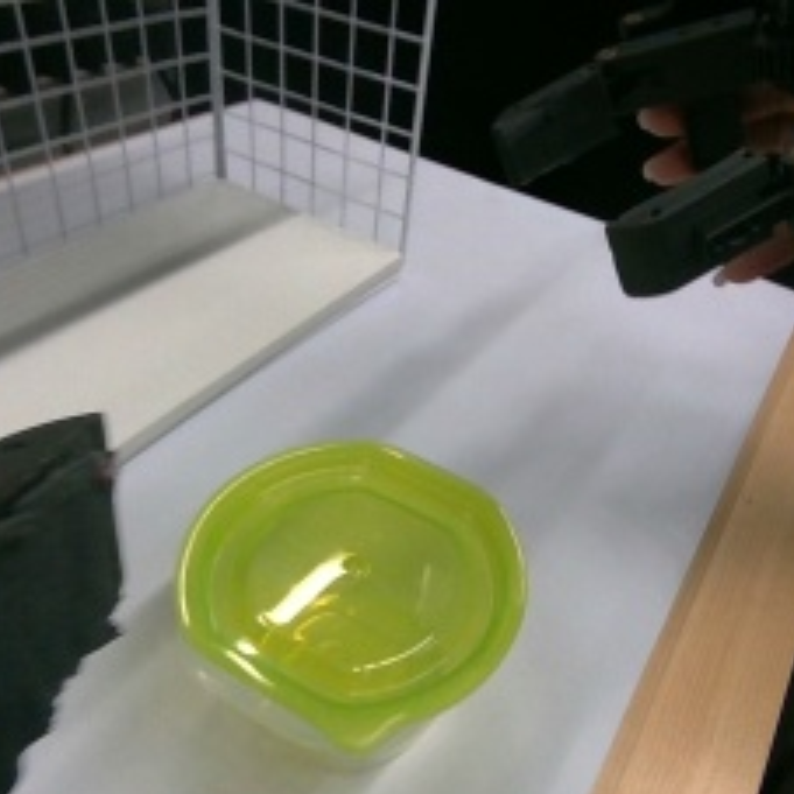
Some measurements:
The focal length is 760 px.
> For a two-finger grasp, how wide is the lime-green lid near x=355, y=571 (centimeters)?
roughly 9.9 cm
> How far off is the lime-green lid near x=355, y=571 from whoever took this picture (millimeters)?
roughly 244 mm
